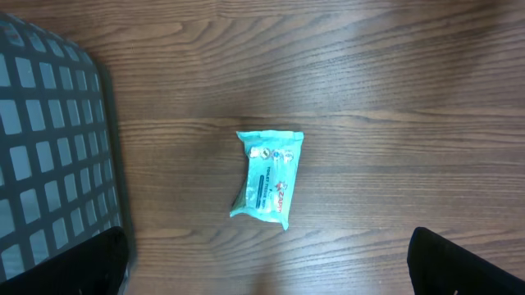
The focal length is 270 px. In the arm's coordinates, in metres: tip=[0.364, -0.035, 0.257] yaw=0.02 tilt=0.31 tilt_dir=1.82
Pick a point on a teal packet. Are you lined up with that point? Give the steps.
Teal packet: pixel (272, 147)
Going straight down, the gripper lands at: (277, 143)
Error right in the picture ≈ -0.006 m
Error up in the picture ≈ -0.004 m
Picture right, in the arm's axes = (cos(yaw), sin(yaw)) = (cos(0.02), sin(0.02)) = (1.000, 0.020)
Picture up, in the arm's axes = (-sin(yaw), cos(yaw)) = (-0.020, 1.000)
Move = error right × picture right + error up × picture up = -0.006 × (1.000, 0.020) + (-0.004) × (-0.020, 1.000) = (-0.006, -0.004) m
New position = tip + move = (0.364, -0.035) + (-0.006, -0.004) = (0.358, -0.039) m
Distance to move = √((-0.006)² + (-0.004)²) = 0.007 m
Lined up (within 0.02 m)? 0.007 < 0.02, so yes
